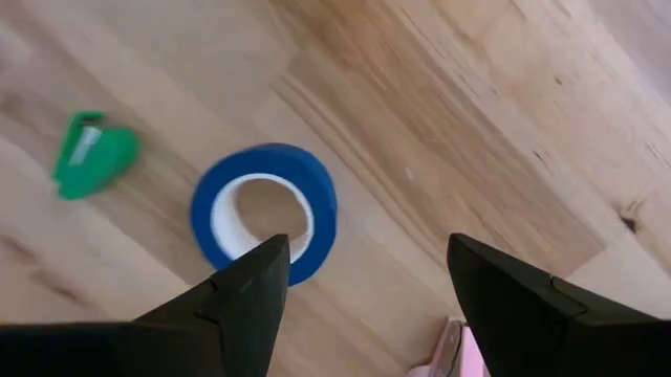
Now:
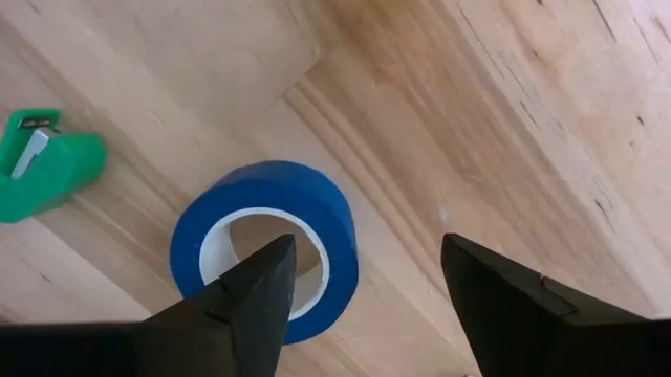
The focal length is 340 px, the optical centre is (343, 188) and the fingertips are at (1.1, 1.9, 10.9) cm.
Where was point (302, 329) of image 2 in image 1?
[294, 275]
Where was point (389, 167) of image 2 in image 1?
[361, 138]
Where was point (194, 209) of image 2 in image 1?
[206, 181]
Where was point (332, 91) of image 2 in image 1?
[309, 80]
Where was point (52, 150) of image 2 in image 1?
[100, 139]
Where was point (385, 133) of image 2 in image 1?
[354, 110]
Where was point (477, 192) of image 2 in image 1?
[435, 152]
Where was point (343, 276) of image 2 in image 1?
[325, 228]
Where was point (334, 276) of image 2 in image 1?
[318, 230]
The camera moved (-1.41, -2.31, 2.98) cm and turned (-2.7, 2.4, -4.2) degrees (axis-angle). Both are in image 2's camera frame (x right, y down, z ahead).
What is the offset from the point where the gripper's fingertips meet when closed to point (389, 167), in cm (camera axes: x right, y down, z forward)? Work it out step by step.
Same point in image 1: (361, 138)
Lens distortion: small
Corrected for the turn = (361, 138) rotated by (2.7, -2.4, 4.2) degrees = (351, 123)
Shift in y = 123 - 167 = -44 px
Pixels from centre = 123 - 188 = -65 px
Depth = (focal length * move down - pixels from centre * move ahead) / shift = (340 * (-2.31) - (-65) * 2.98) / (-44) = (-785.4 - (-193.7)) / (-44) = -591.7 / (-44) = 13.4 cm
Right of the camera = (x - centre x) * depth / focal length = (389 - 343) * 13.4 / 340 = 1.8 cm
Down from the camera = (y - centre y) * depth / focal length = (167 - 188) * 13.4 / 340 = -0.8 cm
Offset = (right, down, depth) - fingertips = (1.8, -0.8, 13.4) - (1.1, 1.9, 10.9) = (0.7, -2.7, 2.5) cm
Would the fingertips close on that exact spot? no
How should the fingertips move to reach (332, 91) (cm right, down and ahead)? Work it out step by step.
Same point in image 1: (309, 80)
Lens distortion: small
Corrected for the turn = (309, 80) rotated by (2.7, -2.4, 4.2) degrees = (303, 59)
Shift in y = 59 - 91 = -32 px
Pixels from centre = 59 - 188 = -129 px
Depth = (focal length * move down - pixels from centre * move ahead) / shift = (340 * (-2.31) - (-129) * 2.98) / (-32) = (-785.4 - (-384.42)) / (-32) = -400.98 / (-32) = 12.5 cm
Right of the camera = (x - centre x) * depth / focal length = (332 - 343) * 12.5 / 340 = -0.4 cm
Down from the camera = (y - centre y) * depth / focal length = (91 - 188) * 12.5 / 340 = -3.6 cm
Offset = (right, down, depth) - fingertips = (-0.4, -3.6, 12.5) - (1.1, 1.9, 10.9) = (-1.5, -5.5, 1.6) cm
Would the fingertips close on that exact spot? no
